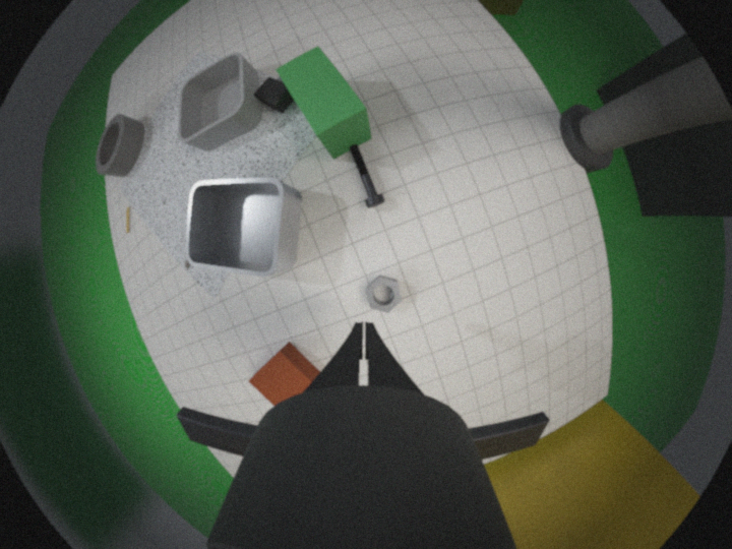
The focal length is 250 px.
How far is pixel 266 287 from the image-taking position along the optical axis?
0.872 feet

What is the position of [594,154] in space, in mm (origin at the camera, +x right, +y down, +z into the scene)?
(278, -147, 188)

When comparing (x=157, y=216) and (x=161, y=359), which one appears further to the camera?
(x=161, y=359)

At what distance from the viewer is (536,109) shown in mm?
207

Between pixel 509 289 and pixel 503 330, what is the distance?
0.049 meters

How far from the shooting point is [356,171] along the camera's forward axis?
239mm

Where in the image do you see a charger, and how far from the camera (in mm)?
[275,95], 207 mm

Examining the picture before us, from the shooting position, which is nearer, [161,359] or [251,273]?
[251,273]

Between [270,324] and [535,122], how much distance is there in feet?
1.306

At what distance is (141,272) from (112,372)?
8.453 ft

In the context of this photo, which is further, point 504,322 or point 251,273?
point 504,322

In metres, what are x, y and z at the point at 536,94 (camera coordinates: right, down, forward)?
(0.213, -0.226, 0.203)

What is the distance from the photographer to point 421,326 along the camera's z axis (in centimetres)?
25.7

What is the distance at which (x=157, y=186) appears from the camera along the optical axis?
0.855ft

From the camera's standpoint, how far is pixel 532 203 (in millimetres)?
227

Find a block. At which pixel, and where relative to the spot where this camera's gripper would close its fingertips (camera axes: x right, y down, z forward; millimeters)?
(284, 374), offset (-89, 76, 89)

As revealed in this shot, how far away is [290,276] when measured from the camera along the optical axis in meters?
0.261

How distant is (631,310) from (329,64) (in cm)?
192.9

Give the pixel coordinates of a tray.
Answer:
[218, 102]

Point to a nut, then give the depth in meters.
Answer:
(383, 304), 0.244 meters

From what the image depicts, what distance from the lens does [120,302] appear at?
1226 millimetres

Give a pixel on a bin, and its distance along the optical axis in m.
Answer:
[243,226], 0.254 m

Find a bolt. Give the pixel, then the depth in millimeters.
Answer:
(366, 179), 226 millimeters
